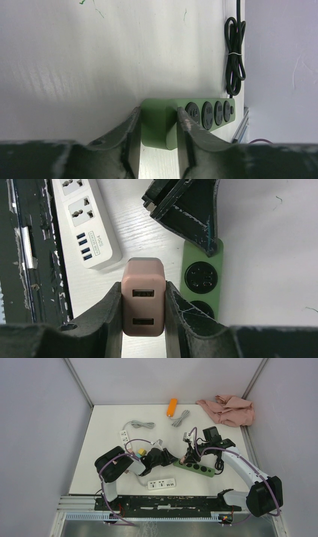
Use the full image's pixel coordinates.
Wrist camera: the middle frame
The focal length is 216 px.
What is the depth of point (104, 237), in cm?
28.1
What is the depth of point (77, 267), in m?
0.32
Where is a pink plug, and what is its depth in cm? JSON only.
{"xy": [143, 313], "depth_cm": 12.5}
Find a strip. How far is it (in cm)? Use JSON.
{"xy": [221, 266], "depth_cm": 24.7}
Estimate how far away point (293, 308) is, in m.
0.25
